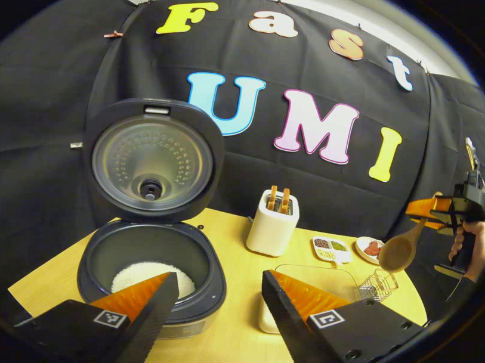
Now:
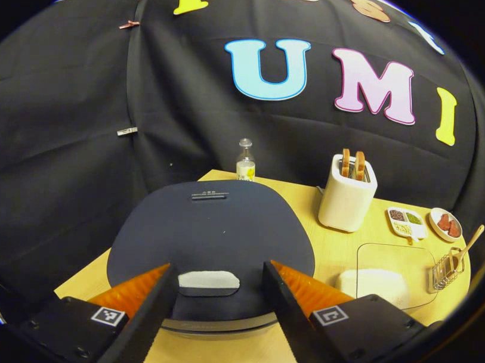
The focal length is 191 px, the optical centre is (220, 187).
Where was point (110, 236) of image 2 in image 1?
[52, 246]
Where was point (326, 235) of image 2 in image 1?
[252, 258]
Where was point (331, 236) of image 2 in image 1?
[257, 259]
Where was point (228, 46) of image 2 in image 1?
[190, 77]
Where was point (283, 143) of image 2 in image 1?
[220, 175]
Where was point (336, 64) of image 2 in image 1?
[284, 105]
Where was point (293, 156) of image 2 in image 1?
[227, 187]
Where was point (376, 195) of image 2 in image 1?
[299, 226]
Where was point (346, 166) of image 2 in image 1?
[272, 200]
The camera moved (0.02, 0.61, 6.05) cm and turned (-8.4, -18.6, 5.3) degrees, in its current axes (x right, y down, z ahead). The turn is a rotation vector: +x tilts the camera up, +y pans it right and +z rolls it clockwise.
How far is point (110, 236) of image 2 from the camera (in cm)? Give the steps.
In image 1: (52, 246)
Lens distortion: too large to triangulate
Estimated depth ≈ 79.6 cm
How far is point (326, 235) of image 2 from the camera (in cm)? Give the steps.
In image 1: (252, 258)
Lens distortion: too large to triangulate
Estimated depth ≈ 42.4 cm
